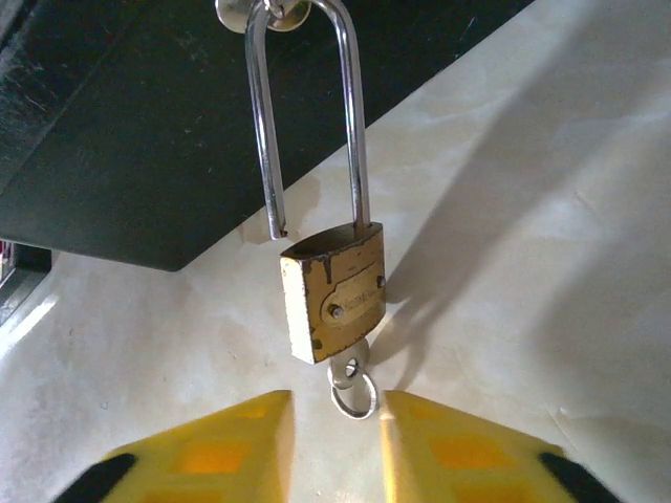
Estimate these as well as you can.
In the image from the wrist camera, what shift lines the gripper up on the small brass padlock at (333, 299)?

Left by 0.001 metres, then up by 0.024 metres.

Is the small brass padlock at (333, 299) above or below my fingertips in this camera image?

Above.

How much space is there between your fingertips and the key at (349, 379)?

0.021 metres.

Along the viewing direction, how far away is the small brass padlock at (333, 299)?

0.092 metres.

